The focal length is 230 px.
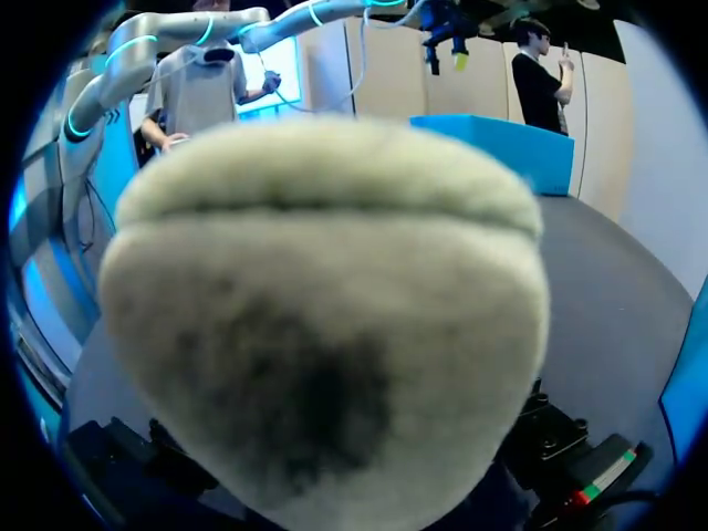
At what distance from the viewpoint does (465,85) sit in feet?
4.793

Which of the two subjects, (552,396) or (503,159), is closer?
(552,396)

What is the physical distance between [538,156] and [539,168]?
26 millimetres

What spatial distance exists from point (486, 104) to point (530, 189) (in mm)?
1951

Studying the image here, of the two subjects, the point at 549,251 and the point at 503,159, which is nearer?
the point at 549,251

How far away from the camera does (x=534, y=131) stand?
29.4 cm

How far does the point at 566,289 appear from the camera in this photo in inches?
6.23

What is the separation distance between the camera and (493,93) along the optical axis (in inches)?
57.16

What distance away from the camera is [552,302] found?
0.149m

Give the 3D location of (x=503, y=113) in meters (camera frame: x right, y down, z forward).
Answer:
(1.270, -1.504, 1.554)

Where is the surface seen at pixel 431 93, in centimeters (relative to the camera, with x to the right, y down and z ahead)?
(54.5, -156.8, 155.2)

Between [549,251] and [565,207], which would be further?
[565,207]

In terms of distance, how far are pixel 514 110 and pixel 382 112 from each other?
4.252ft

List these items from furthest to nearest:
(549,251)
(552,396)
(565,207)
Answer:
(565,207)
(549,251)
(552,396)

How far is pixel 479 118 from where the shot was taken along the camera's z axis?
0.940 ft

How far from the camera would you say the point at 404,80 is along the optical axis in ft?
4.660

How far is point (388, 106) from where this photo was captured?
1500mm

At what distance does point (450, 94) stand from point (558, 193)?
1.838m

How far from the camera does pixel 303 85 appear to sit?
1341 mm

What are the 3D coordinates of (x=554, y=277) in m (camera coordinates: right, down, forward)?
(0.179, 0.005, 0.174)

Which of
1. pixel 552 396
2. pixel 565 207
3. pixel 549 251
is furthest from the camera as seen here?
pixel 565 207

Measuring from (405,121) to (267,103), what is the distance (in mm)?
1142

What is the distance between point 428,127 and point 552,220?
0.352m
